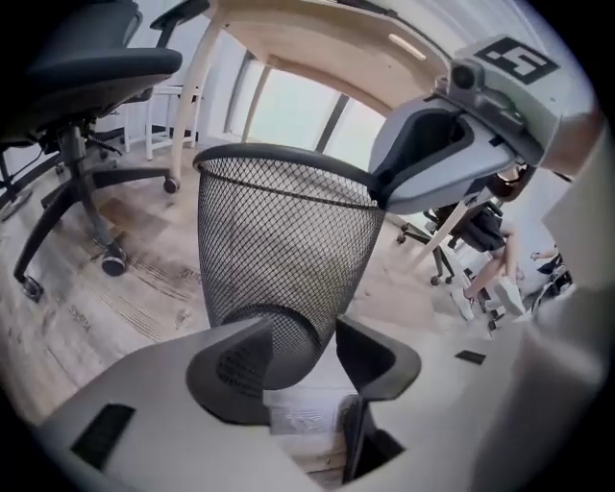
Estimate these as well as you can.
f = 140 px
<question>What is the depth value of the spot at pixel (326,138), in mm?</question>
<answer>1131 mm</answer>
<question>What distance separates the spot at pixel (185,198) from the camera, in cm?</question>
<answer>47.0 cm</answer>
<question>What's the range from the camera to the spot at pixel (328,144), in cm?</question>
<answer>117.4 cm</answer>
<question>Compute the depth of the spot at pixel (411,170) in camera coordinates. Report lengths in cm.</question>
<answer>6.6 cm</answer>
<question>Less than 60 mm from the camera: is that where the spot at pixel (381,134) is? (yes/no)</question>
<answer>no</answer>
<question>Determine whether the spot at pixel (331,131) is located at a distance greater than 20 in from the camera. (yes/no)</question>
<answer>yes</answer>
